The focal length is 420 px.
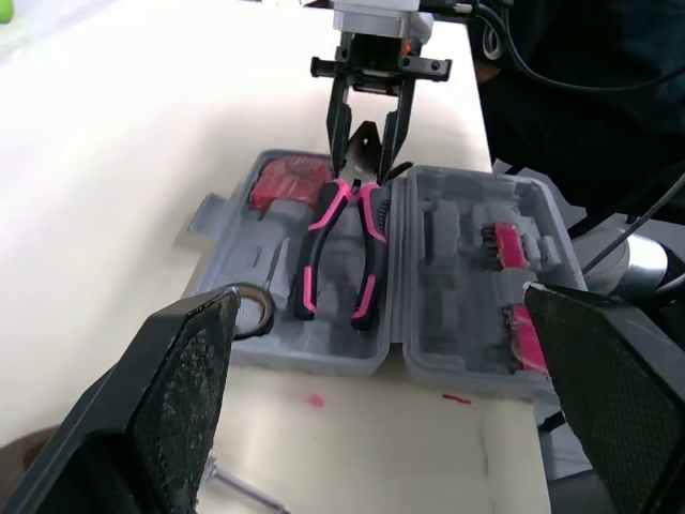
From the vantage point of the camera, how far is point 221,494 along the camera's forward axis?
0.620 feet

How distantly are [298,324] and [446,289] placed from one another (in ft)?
0.31

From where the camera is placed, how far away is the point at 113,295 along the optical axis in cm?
26.5

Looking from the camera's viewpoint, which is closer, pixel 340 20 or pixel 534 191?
pixel 340 20

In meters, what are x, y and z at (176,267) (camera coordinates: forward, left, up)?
(0.282, 0.114, -0.005)

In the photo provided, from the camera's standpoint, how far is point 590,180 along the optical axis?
0.85m

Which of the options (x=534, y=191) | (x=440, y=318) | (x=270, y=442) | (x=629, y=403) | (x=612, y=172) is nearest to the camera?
(x=629, y=403)

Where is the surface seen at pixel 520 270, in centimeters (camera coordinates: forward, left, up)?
(26.8, -11.2, -0.7)

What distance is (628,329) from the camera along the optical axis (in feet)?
0.22

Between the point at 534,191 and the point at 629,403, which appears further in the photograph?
the point at 534,191

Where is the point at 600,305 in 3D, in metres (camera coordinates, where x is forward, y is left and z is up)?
(0.074, -0.046, -0.008)

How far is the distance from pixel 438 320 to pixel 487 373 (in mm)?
40

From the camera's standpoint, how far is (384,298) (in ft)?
0.82

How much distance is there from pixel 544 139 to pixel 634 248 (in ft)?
1.69

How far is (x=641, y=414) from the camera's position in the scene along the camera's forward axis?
6.3 cm

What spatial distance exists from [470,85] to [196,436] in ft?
1.72

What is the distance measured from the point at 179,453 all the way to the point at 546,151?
0.93 metres

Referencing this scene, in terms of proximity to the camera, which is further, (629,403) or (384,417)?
(384,417)

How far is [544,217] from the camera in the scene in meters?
0.30

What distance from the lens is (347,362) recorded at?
224mm

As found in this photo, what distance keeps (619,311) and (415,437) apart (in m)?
0.16

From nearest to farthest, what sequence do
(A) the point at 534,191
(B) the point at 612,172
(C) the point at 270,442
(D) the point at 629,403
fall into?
(D) the point at 629,403 → (C) the point at 270,442 → (A) the point at 534,191 → (B) the point at 612,172

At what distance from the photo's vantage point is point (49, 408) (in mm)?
211
